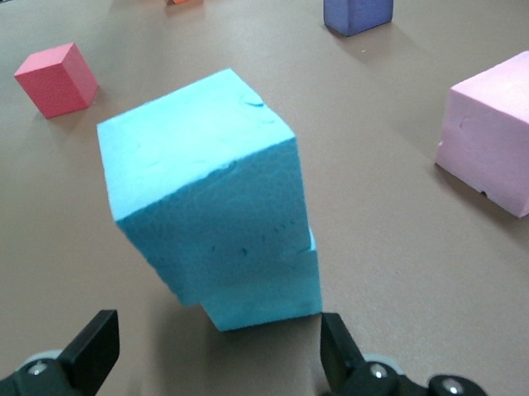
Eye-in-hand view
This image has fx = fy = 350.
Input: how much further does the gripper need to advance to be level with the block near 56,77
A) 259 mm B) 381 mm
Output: A)
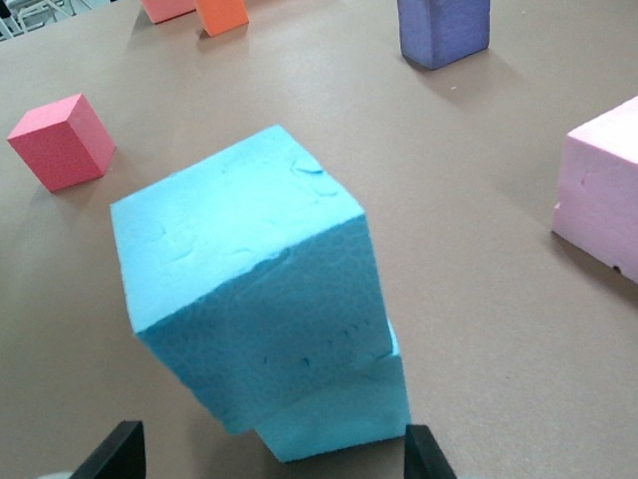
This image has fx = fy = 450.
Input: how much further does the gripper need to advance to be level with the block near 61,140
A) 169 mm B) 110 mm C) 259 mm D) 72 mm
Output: C)
